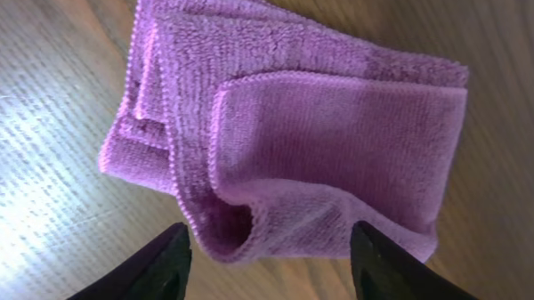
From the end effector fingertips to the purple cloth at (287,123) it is 2in.
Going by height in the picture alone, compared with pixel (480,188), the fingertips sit lower.
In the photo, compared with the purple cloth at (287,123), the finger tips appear lower.
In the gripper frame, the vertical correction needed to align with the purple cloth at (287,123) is 1in up.
